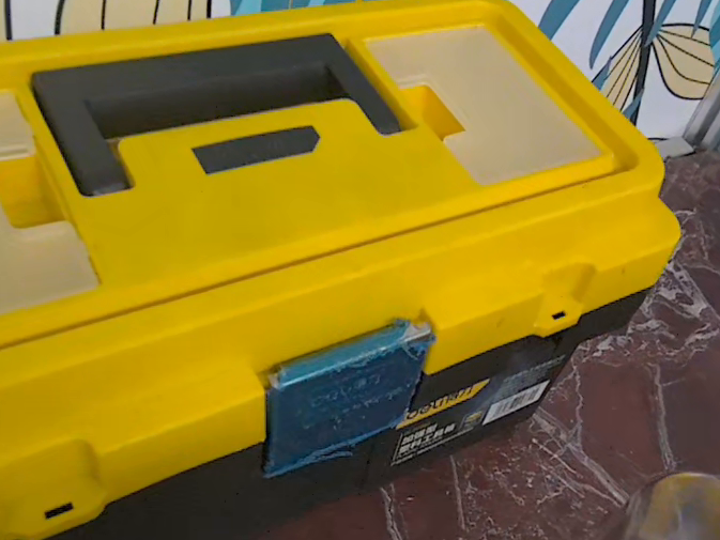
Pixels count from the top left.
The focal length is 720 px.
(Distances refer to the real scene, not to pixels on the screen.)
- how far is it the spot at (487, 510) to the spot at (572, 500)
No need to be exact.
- Best guess: 6 centimeters.
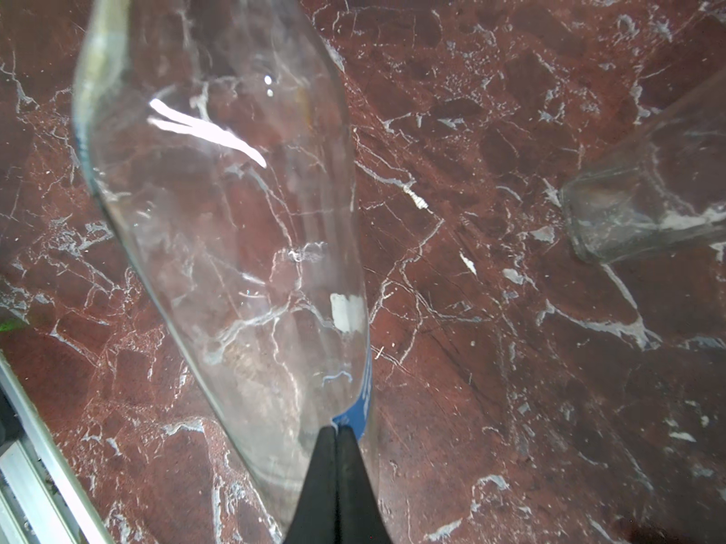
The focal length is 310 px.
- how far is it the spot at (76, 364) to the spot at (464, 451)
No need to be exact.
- Best guess: 28 centimeters.
